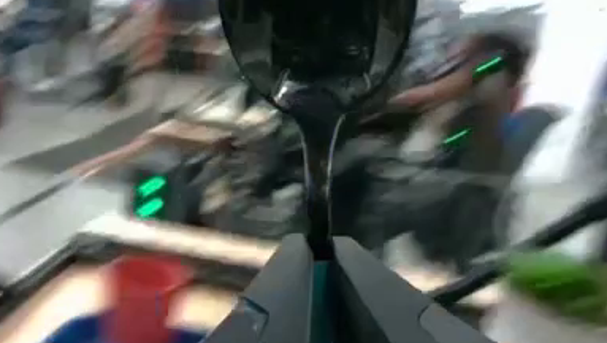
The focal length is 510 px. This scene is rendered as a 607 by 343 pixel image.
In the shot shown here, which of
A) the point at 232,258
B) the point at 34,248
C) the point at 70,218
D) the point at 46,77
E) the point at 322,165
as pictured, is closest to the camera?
the point at 322,165

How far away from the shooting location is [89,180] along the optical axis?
10.827ft

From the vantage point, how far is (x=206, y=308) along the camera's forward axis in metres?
0.656

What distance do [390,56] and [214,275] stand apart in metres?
0.646

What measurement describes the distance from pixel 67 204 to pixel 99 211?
0.659 feet

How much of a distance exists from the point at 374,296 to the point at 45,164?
3.825 meters

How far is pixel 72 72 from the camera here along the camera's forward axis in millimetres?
5007

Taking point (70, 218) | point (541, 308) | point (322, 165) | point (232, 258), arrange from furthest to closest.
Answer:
point (70, 218) → point (232, 258) → point (541, 308) → point (322, 165)

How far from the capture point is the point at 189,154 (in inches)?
66.55

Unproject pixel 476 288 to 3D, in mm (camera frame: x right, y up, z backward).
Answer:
(233, -158, -701)

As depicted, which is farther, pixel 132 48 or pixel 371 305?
pixel 132 48

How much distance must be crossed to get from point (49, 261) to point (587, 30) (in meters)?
4.183

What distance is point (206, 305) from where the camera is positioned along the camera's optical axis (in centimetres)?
66.0

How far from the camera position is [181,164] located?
1.843 metres

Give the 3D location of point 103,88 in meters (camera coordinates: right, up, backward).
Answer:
(-2.013, 0.838, -5.100)

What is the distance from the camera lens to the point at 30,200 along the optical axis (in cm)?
285.1

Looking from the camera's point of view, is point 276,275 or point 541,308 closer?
point 276,275

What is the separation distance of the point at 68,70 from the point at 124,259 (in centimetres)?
509.3

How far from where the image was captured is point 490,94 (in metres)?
1.812

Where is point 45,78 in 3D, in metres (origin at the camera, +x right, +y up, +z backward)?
(-2.550, 0.915, -4.962)

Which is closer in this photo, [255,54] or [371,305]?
[371,305]

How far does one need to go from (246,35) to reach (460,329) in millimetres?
75

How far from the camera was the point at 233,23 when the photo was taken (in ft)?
0.366
